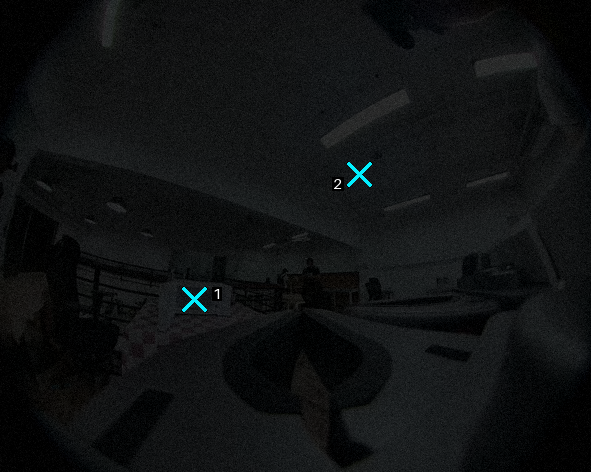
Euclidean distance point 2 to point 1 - 12.6 feet.
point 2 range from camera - 10.1 feet.
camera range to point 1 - 3.3 feet.
